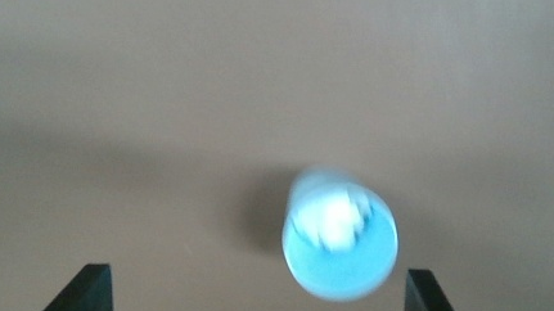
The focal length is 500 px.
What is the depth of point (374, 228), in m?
0.379
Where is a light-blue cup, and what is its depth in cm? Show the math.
Pixel: (339, 237)
Edges: (284, 226), (398, 246)
Span in the image = √((398 - 284)² + (246 - 226)²) = 116 px
Physical span ≈ 8.6 cm
Depth = focal length × physical span / span in the image = 500 × 8.6 / 116 = 37.1 cm
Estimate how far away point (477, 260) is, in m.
0.428
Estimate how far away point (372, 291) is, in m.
0.426
